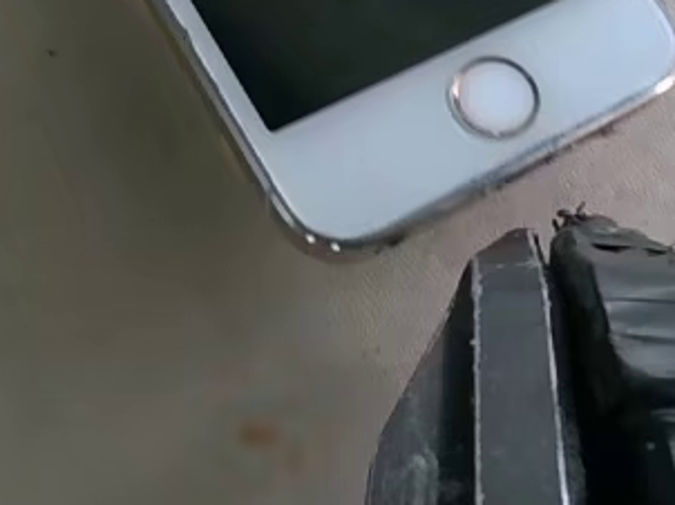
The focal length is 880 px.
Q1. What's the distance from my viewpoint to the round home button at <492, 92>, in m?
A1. 0.111 m

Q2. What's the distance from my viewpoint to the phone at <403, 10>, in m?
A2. 0.110 m

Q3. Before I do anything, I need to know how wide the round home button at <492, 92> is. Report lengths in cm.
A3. 1.1 cm

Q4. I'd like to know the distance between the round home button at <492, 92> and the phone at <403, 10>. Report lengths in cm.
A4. 1.5 cm

